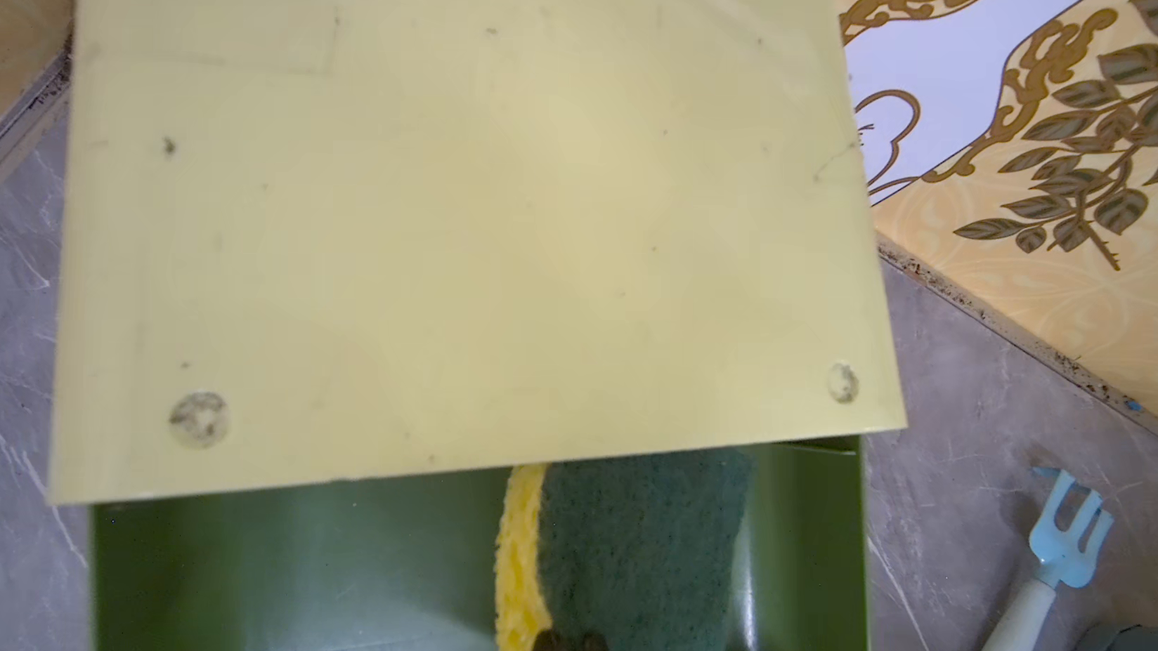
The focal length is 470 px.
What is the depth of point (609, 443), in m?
0.099
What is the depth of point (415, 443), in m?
0.090
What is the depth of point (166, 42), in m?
0.093
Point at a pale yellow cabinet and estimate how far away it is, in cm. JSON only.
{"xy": [467, 224], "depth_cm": 10.0}
